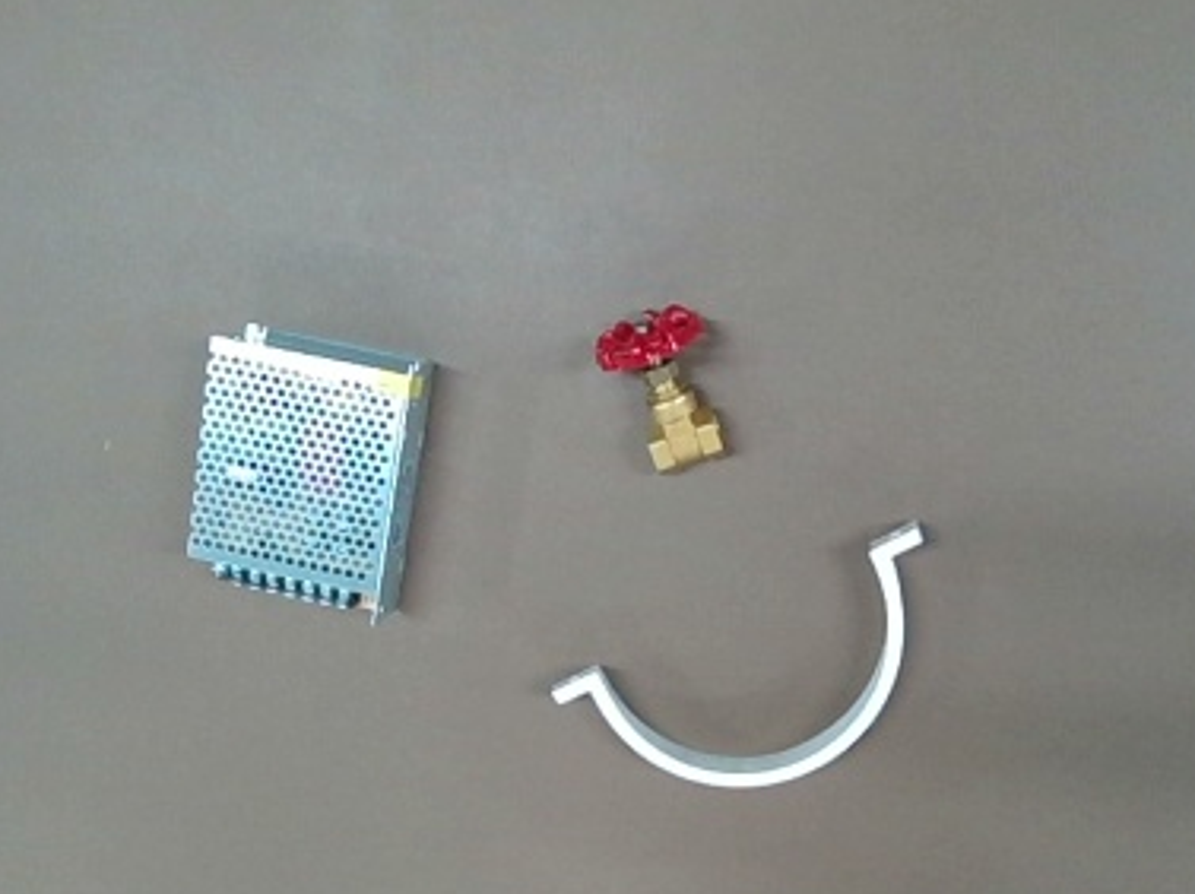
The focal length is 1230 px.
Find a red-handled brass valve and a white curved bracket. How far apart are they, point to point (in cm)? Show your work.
Red-handled brass valve: at (645, 347), depth ≈ 56.1 cm
White curved bracket: at (800, 759), depth ≈ 61.9 cm
Offset across the image ≈ 21.0 cm
Depth offset = 61.9 − 56.1 = 5.8 cm
Distance = √(offset across the image² + depth offset²) = √(21.0² + 5.8²) = 21.8 cm
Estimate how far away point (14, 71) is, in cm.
60.1
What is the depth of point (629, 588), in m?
0.628
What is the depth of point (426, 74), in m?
0.586
